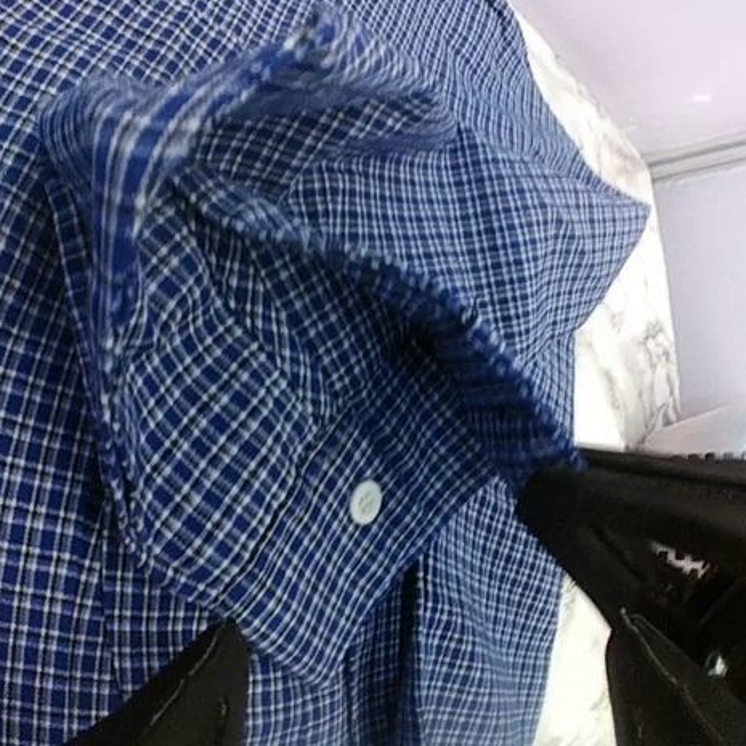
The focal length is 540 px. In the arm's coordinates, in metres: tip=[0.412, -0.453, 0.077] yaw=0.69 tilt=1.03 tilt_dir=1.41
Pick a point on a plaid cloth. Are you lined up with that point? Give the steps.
Plaid cloth: at (254, 249)
Going straight down, the gripper lands at: (279, 608)
Error right in the picture ≈ -0.013 m
Error up in the picture ≈ 0.086 m
Picture right, in the arm's axes = (cos(yaw), sin(yaw)) = (cos(0.69), sin(0.69)) = (0.771, 0.637)
Picture up, in the arm's axes = (-sin(yaw), cos(yaw)) = (-0.637, 0.771)
Move = error right * picture right + error up * picture up = -0.013 * (0.771, 0.637) + 0.086 * (-0.637, 0.771) = (-0.065, 0.058) m
New position = tip + move = (0.412, -0.453) + (-0.065, 0.058) = (0.347, -0.395) m
Distance to move = sqrt((-0.065)^2 + 0.058^2) = 0.087 m
Lined up (within 0.02 m)? 0.087 >= 0.02, so no
